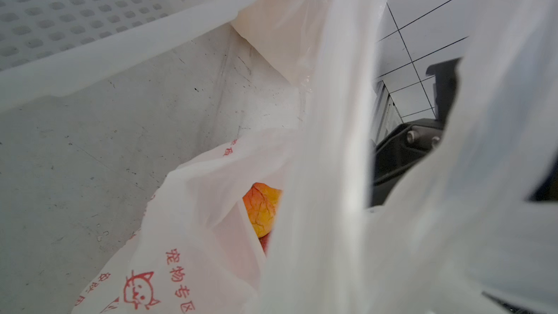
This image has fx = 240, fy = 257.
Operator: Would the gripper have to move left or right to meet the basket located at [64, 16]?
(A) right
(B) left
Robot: B
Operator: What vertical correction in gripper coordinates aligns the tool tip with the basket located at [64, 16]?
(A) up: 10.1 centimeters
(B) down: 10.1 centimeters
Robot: A
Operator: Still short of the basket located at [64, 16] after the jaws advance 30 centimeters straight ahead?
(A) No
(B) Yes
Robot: A
